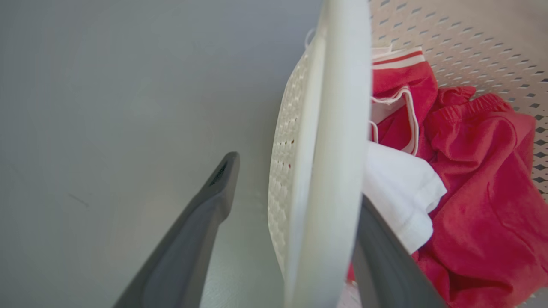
Operator: What's the camera's distance to pixel (409, 60) (meters)?
Robot: 0.151
Operator: Guess how far pixel (490, 226) is from the lens. Give it in meters.
Robot: 0.139
Operator: depth check: pixel (502, 54) vs pixel (441, 96), which is farther
Robot: pixel (441, 96)
Operator: Pixel (501, 210) vs pixel (481, 294), which is nearer the lens?
Robot: pixel (481, 294)
Operator: Find the distance between pixel (481, 232) and the camera. Give it in meters.
Robot: 0.138
